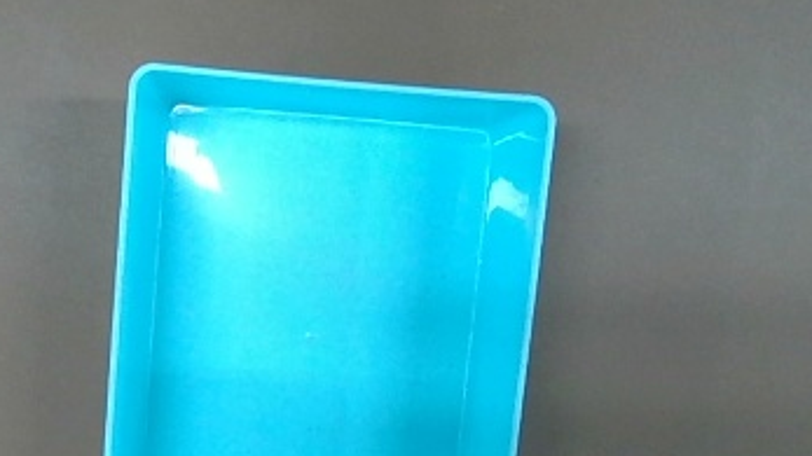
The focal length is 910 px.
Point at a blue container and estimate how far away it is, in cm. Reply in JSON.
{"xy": [321, 365], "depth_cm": 63.0}
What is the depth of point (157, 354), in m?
0.627
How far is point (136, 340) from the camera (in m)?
0.578
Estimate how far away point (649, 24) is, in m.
0.606
